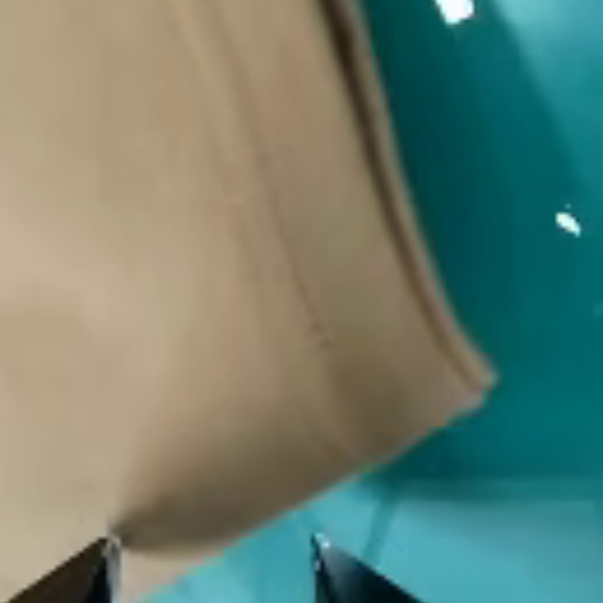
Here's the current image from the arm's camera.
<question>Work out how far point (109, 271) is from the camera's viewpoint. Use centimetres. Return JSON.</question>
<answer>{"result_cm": 16}</answer>
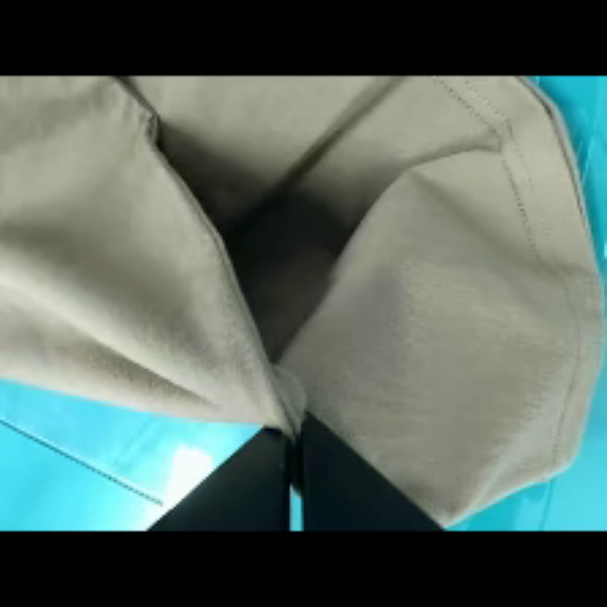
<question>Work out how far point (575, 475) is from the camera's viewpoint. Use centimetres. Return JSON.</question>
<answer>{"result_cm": 30}</answer>
